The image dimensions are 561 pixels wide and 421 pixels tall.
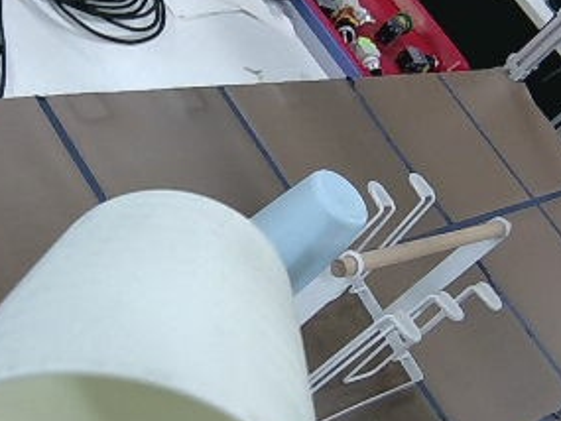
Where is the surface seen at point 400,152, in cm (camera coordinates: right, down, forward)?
(15.0, -7.3, 114.4)

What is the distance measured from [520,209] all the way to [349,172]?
1.062ft

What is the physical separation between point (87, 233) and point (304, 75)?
3.656ft

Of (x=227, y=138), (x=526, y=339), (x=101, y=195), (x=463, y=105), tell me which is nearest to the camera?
(x=101, y=195)

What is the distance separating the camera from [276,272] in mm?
193

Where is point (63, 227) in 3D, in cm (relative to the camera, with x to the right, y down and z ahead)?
(-17.5, 1.4, 73.6)

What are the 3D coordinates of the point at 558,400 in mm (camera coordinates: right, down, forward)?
(305, 209, 1016)

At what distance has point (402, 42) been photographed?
1.473 metres

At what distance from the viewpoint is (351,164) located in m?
1.057

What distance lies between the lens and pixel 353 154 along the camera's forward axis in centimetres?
107.2

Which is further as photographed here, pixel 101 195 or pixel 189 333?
pixel 101 195

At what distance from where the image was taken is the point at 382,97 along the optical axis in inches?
47.32

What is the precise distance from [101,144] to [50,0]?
0.969 ft

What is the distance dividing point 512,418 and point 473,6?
145.7 centimetres

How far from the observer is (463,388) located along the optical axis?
927mm

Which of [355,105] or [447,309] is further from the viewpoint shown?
[355,105]

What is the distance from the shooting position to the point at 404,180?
1.110m

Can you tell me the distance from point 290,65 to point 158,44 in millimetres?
225

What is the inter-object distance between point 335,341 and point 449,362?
0.504 feet

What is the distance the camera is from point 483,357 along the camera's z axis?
0.980m

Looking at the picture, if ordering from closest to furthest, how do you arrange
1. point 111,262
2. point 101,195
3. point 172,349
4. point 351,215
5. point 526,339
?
point 172,349, point 111,262, point 351,215, point 101,195, point 526,339

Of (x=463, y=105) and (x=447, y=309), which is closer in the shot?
(x=447, y=309)

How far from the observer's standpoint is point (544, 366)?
1041mm
